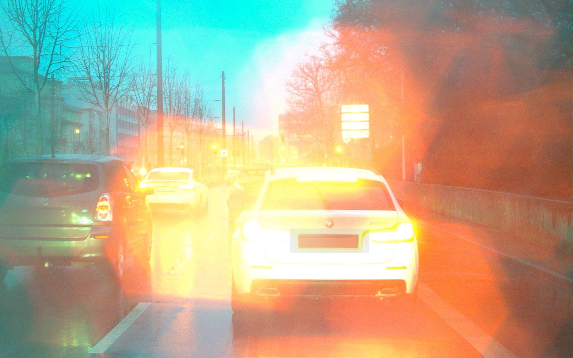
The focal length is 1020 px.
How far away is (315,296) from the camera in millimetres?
9177

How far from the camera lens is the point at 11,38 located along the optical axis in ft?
83.3

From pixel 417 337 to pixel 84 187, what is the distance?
4.53 m

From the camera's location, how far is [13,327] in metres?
11.5

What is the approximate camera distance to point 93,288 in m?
11.7

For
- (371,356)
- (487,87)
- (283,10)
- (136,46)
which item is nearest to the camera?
(371,356)

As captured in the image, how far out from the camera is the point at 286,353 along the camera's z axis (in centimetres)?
914

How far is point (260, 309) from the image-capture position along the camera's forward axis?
9.22 m

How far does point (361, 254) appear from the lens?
9268 millimetres

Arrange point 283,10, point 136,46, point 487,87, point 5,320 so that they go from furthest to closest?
point 283,10 → point 136,46 → point 487,87 → point 5,320

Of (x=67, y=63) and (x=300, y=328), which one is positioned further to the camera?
(x=67, y=63)

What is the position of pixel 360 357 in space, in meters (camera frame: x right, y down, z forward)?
(0.68, 1.62, 9.15)

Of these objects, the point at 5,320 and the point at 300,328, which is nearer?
the point at 300,328

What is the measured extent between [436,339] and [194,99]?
57609 millimetres

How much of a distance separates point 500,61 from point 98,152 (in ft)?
67.2

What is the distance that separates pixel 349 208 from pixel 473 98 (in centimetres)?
2166

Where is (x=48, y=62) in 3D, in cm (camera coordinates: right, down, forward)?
(-597, -284, 2588)

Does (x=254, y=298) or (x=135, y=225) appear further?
(x=135, y=225)

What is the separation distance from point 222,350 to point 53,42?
18056 mm

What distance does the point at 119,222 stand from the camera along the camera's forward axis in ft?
38.6

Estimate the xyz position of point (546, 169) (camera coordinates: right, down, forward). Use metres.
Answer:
(5.79, -0.13, 22.58)

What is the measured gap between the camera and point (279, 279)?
9173 mm

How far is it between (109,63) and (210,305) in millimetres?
27427
